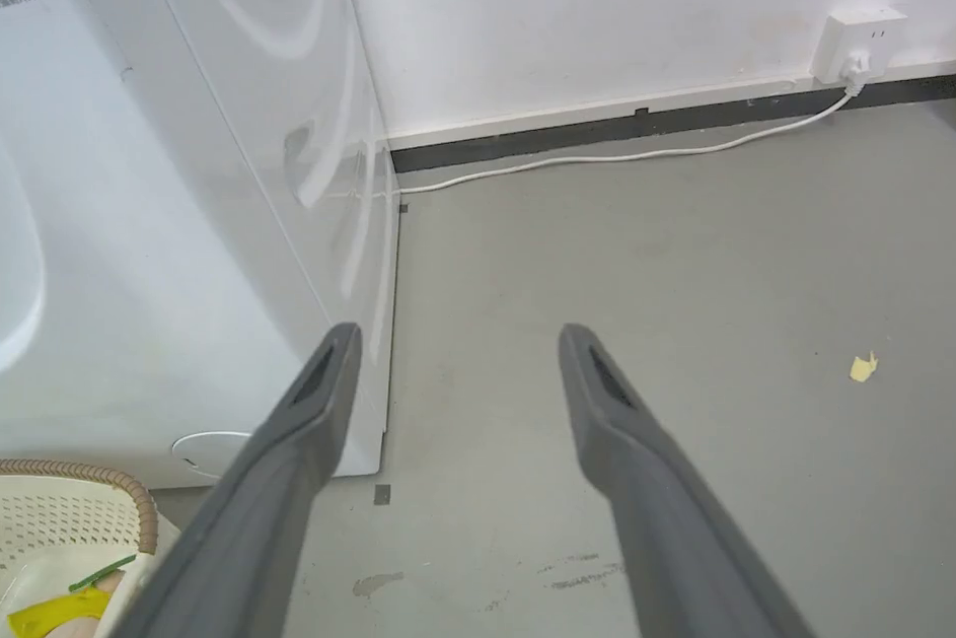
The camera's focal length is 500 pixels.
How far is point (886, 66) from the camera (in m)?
0.690
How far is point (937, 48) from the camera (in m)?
0.696
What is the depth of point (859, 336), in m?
0.523
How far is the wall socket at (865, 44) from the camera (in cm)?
64.7
